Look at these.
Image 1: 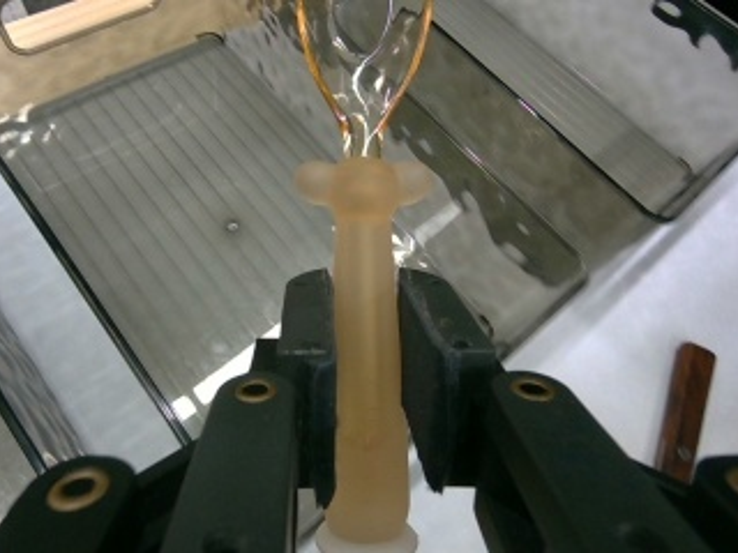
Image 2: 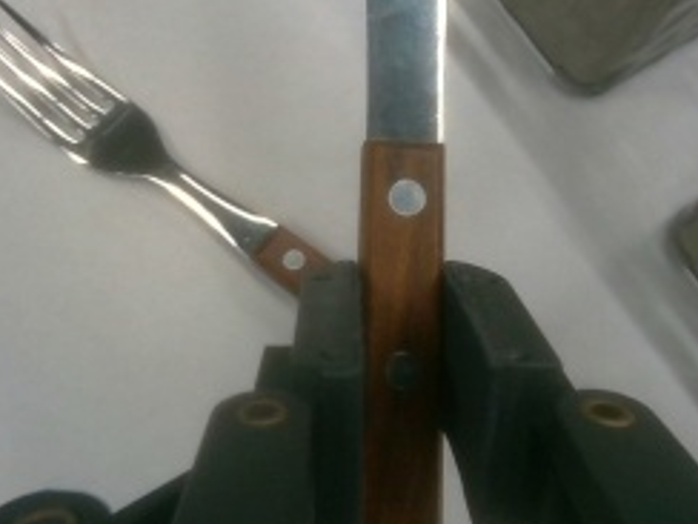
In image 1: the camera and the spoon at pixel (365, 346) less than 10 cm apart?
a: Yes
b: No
a
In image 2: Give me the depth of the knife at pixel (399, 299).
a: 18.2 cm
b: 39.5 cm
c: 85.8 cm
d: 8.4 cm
d
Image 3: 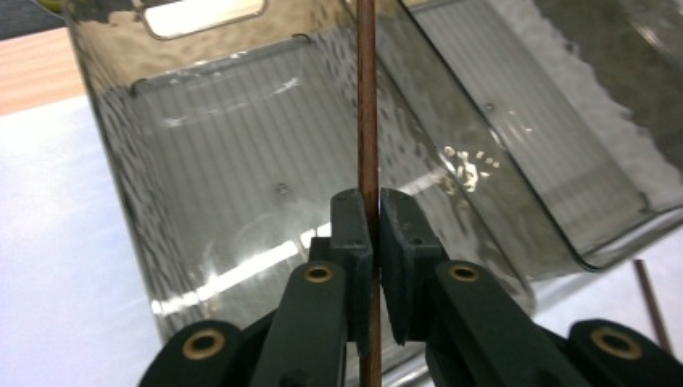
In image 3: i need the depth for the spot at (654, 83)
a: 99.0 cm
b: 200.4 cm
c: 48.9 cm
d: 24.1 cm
d
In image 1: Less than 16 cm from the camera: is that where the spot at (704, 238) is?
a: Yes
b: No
b
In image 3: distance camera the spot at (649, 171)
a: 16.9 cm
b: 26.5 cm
b
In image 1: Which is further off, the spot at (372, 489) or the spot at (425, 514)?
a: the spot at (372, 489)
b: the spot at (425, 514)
b
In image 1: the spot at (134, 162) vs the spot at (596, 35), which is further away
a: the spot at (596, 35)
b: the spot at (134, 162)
a
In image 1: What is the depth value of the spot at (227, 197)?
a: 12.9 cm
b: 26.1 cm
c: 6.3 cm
b
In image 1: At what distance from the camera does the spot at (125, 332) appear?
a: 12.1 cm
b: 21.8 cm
b
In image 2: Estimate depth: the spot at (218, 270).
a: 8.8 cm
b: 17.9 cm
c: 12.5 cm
b
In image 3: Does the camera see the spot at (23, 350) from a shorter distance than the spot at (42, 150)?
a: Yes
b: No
a
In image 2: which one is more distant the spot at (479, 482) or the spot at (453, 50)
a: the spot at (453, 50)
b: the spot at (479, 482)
a
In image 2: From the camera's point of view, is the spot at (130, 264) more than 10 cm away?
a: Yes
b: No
a
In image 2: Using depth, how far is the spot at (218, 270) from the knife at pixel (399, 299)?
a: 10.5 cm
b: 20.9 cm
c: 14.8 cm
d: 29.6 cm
a
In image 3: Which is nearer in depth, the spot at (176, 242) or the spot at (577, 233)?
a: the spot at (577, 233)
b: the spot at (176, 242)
b
